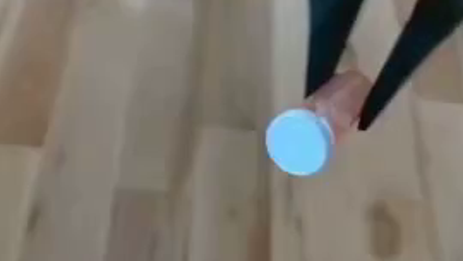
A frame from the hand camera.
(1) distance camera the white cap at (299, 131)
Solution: 23.3 centimeters
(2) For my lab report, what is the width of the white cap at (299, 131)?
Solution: 2.8 centimeters
